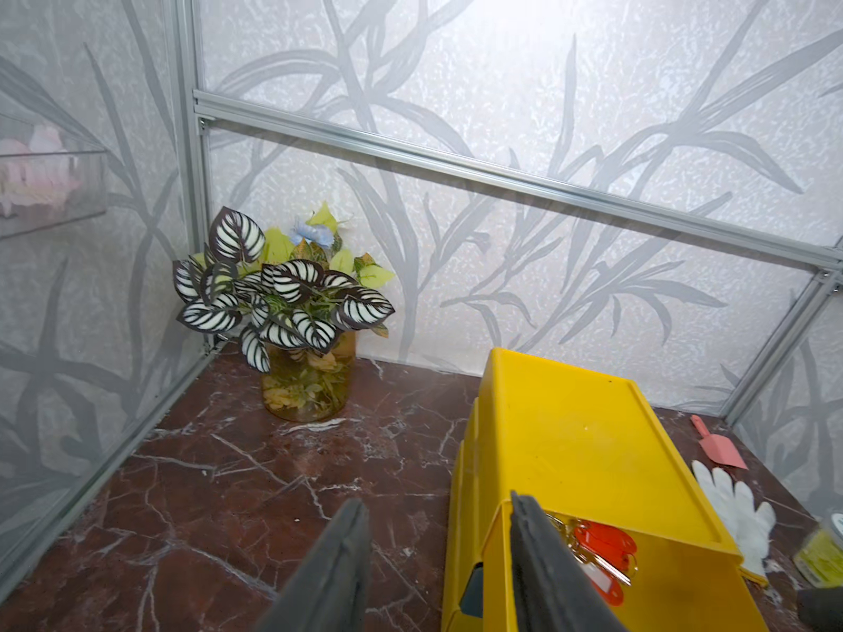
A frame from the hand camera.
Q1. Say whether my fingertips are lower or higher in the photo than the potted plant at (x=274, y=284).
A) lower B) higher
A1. A)

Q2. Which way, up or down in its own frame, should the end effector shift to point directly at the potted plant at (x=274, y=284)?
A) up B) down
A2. B)

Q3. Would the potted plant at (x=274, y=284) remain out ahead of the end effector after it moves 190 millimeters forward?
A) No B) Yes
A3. B)

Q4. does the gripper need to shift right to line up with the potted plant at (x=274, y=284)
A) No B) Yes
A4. A)

